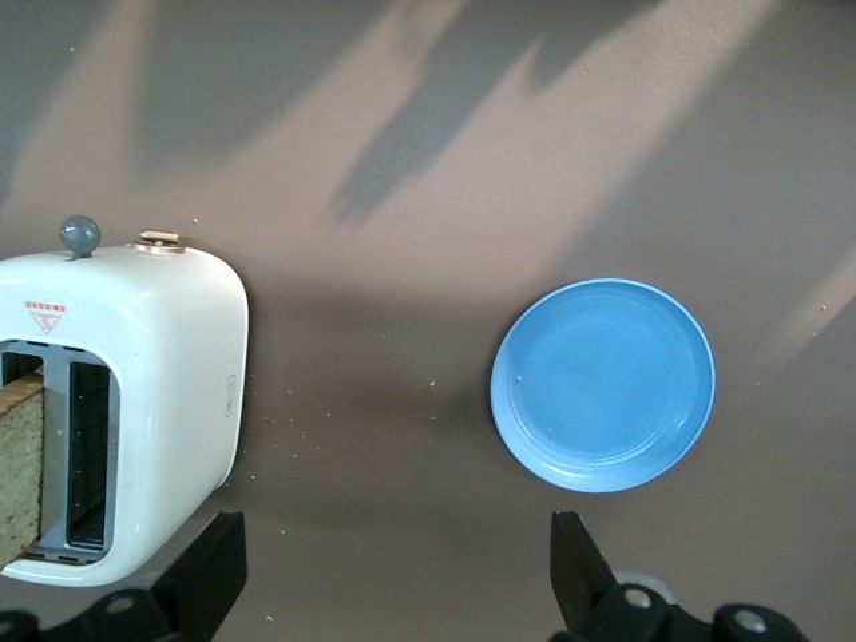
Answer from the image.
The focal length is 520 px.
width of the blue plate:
20.1 cm
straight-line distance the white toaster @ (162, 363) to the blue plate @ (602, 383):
36.3 cm
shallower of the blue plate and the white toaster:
the white toaster
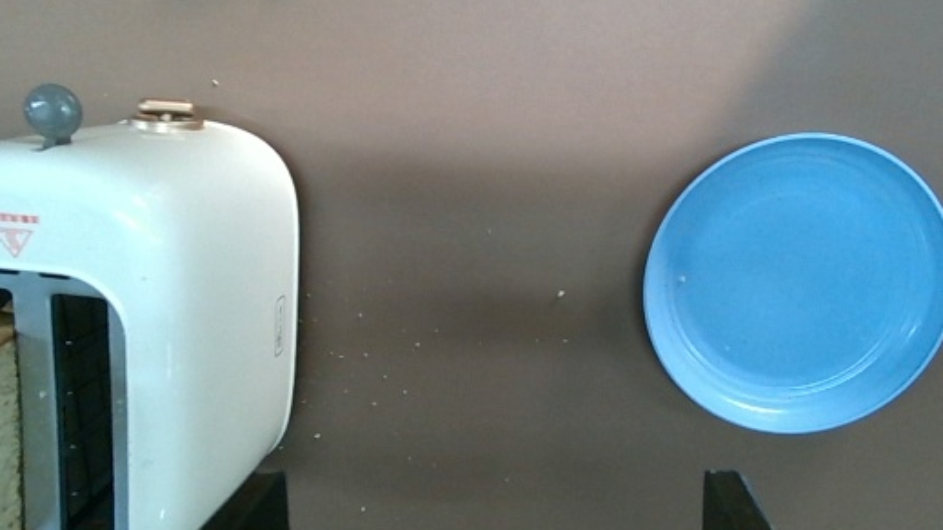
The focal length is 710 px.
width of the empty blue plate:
20.1 cm
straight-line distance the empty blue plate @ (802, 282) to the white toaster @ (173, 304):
36.8 cm
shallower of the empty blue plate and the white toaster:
the white toaster
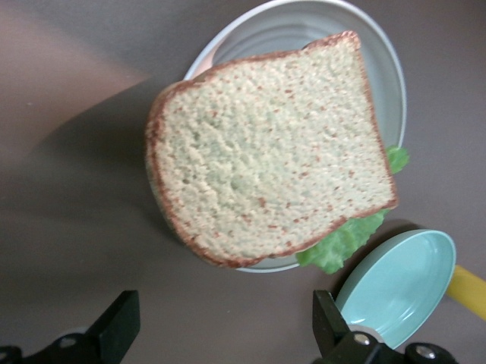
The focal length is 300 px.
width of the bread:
12.2 cm
